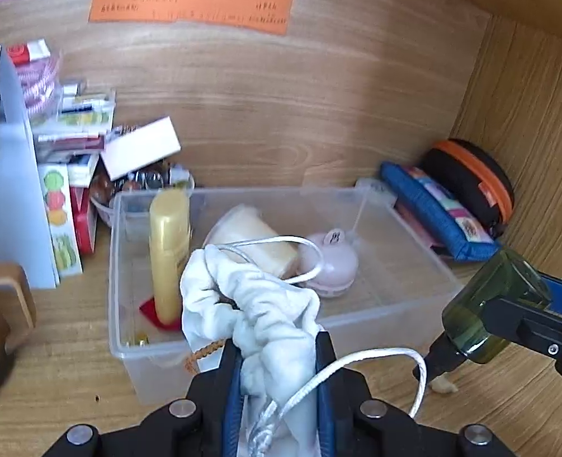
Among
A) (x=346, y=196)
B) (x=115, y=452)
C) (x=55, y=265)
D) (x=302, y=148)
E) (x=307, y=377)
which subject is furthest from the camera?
(x=302, y=148)

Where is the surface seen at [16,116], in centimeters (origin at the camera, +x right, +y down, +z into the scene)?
(-17.2, -7.8, 16.9)

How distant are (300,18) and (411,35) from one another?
0.518 feet

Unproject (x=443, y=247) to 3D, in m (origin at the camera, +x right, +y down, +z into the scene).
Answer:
(0.207, 0.022, 0.408)

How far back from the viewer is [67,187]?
0.23 m

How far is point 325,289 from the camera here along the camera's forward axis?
0.987ft

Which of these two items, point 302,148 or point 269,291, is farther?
point 302,148

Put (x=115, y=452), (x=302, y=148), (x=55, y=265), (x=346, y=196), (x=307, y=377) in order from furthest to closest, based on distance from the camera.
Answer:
(x=302, y=148) → (x=346, y=196) → (x=55, y=265) → (x=307, y=377) → (x=115, y=452)

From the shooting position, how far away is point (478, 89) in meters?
0.43

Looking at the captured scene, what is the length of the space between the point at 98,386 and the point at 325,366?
7.34 inches

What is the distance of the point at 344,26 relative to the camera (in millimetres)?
347

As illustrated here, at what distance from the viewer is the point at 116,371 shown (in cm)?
21.1

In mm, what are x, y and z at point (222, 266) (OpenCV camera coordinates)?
(-21, 14, 124)

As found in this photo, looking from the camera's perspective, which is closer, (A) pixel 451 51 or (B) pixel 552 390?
(B) pixel 552 390

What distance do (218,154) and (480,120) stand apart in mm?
381

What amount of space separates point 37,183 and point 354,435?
258mm

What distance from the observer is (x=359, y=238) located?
0.36 metres

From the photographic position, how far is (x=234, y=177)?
0.42m

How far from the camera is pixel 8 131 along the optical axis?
174 millimetres

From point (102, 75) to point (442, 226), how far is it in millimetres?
410

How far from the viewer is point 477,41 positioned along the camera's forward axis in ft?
1.32

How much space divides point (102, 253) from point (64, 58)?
20.2cm

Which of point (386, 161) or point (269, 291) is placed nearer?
point (269, 291)
